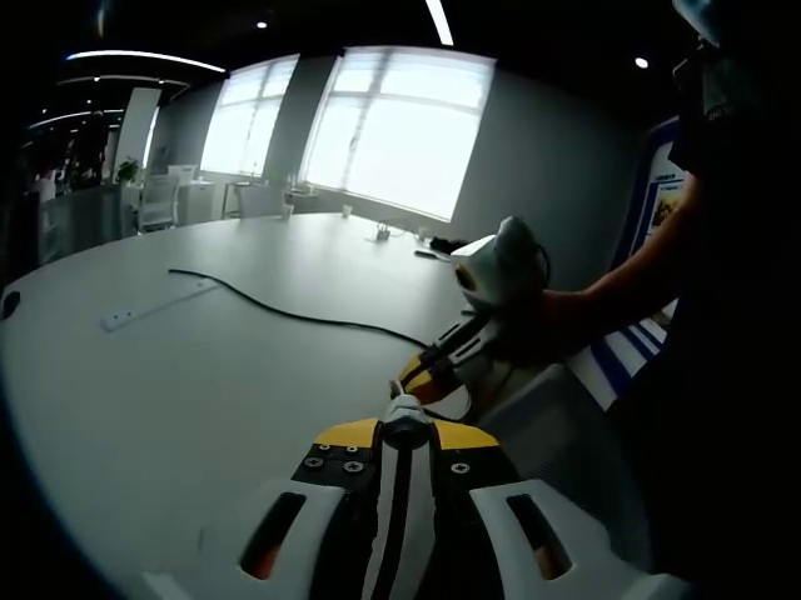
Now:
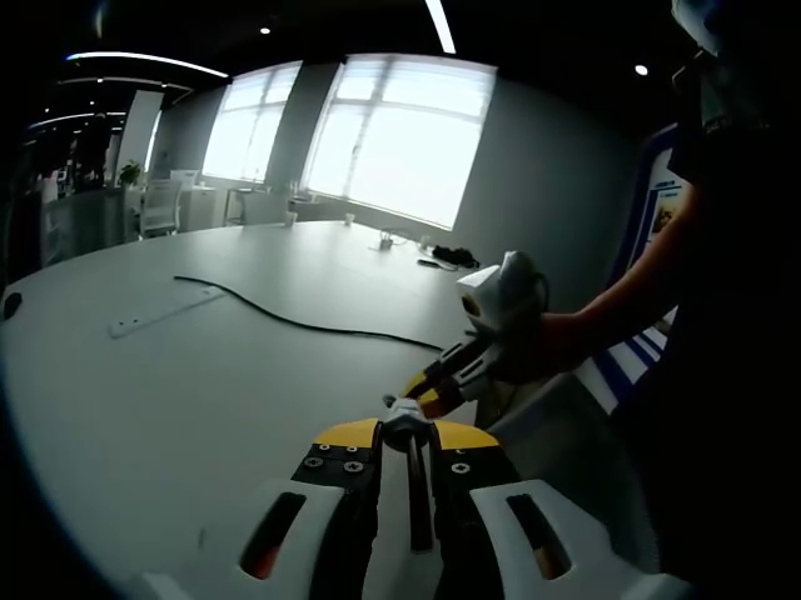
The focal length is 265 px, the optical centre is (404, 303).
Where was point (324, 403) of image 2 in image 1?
[317, 395]
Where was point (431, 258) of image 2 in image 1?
[428, 249]
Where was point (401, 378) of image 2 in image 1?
[397, 367]
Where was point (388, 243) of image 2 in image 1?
[385, 234]
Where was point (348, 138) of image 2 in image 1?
[346, 130]
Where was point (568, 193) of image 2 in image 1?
[568, 185]
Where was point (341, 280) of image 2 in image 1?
[337, 272]
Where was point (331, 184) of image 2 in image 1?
[328, 176]
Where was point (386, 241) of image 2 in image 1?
[383, 233]
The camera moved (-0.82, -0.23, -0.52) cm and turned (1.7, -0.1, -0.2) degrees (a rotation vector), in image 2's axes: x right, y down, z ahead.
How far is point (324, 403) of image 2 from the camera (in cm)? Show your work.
In image 1: (317, 395)
Lens distortion: too large to triangulate
Estimated depth ≈ 33.7 cm
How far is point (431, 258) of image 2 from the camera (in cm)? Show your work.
In image 1: (428, 249)
Lens distortion: small
Corrected for the turn = (428, 249) rotated by (-1.7, 0.1, 0.2) degrees = (429, 257)
Disparity in x = 429 - 431 = -2 px, too small to triangulate
Estimated depth ≈ 155.9 cm
